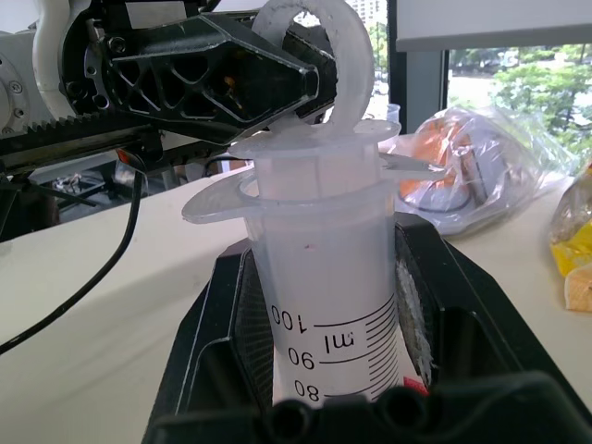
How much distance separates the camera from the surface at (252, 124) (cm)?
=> 8.4 centimeters
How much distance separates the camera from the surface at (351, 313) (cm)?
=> 7.9 centimeters
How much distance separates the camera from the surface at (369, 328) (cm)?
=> 8.2 centimeters
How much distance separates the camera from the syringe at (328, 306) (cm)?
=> 7.8 centimeters
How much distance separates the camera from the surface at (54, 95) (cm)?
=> 12.4 centimeters
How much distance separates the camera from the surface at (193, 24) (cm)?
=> 8.5 centimeters
